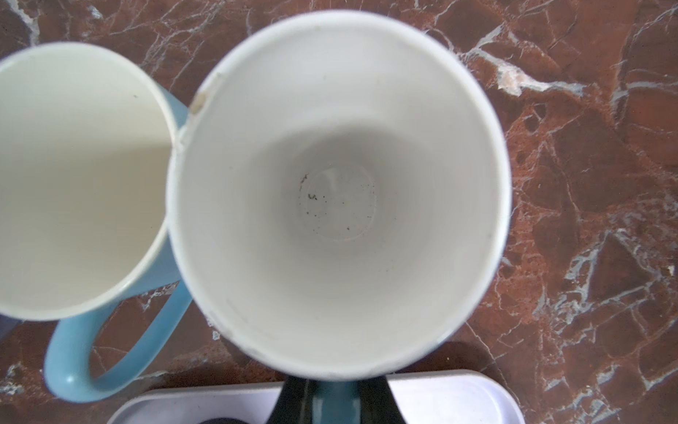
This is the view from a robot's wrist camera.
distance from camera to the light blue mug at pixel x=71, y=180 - 10.1 cm.
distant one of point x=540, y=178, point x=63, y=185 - Point x=540, y=178.
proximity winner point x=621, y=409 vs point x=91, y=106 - Point x=91, y=106.
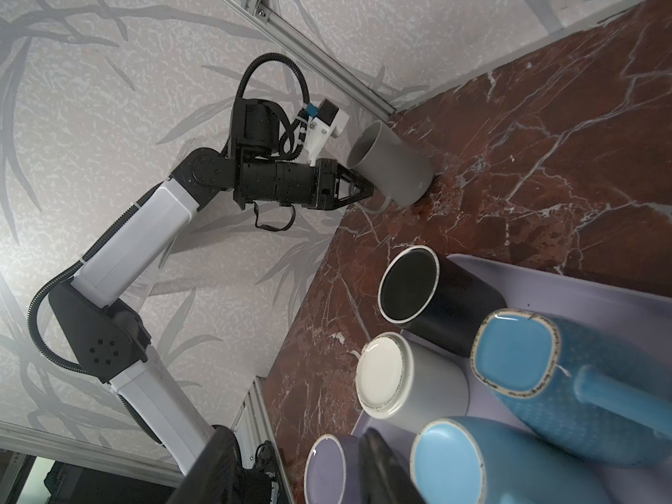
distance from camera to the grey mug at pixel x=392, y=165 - 48.7 cm.
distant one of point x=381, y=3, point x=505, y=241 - Point x=381, y=3.
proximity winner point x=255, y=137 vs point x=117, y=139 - Point x=255, y=137.
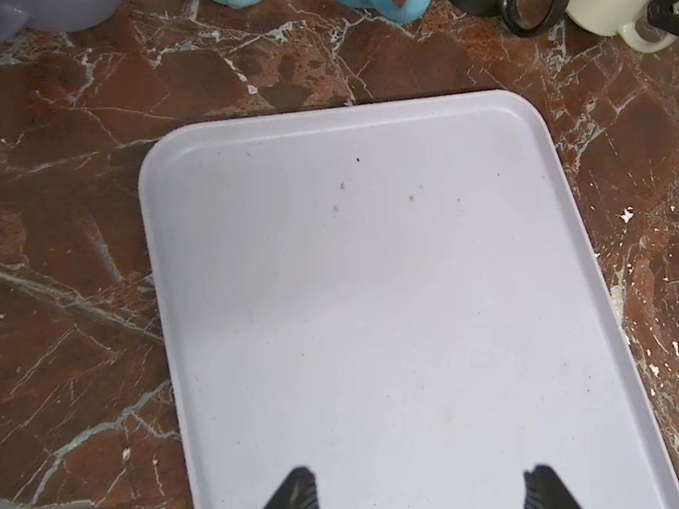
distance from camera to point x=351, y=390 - 26.8 cm.
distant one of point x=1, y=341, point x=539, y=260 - Point x=539, y=260.
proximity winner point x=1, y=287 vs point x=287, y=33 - Point x=1, y=287.
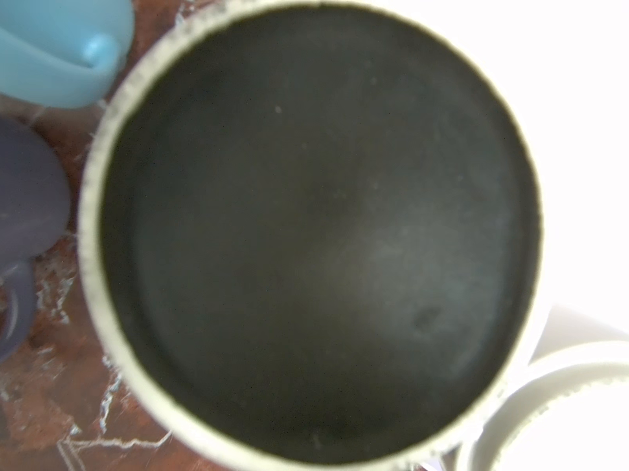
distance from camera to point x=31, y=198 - 13.4 cm.
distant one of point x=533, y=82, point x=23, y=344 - Point x=23, y=344.
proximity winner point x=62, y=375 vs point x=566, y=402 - Point x=566, y=402.
